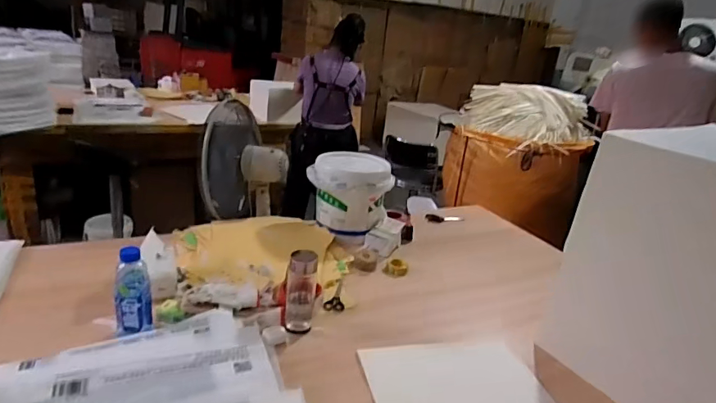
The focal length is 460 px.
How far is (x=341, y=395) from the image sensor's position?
888 mm

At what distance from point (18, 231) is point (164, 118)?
945 mm

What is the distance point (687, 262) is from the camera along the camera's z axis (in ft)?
2.938

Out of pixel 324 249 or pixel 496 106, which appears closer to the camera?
pixel 324 249

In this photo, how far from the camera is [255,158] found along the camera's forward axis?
1.536 meters

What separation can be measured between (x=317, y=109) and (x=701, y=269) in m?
2.072

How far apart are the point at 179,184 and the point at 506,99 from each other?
73.37 inches

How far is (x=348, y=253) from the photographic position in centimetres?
137.4

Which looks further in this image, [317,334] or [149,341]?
[317,334]

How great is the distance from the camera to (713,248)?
85.0cm

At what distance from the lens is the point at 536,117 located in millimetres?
2480

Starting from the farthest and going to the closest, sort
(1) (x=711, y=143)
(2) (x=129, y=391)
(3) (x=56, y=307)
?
(1) (x=711, y=143) > (3) (x=56, y=307) > (2) (x=129, y=391)

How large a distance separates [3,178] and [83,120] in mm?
465

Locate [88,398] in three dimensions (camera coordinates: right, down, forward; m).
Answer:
(-0.440, 0.321, 0.751)

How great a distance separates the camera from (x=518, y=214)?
230.9 cm

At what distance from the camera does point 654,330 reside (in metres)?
0.950

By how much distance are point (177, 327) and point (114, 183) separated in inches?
57.52

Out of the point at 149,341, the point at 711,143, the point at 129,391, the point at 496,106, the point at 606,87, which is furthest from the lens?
the point at 496,106

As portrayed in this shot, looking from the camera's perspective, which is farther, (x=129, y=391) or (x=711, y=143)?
(x=711, y=143)

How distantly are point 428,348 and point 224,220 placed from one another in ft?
2.716

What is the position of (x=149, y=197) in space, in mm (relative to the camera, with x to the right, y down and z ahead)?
(-1142, -21, 2506)

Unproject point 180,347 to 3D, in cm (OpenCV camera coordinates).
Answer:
(-33.6, 27.6, 87.2)

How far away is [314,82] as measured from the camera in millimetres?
2604
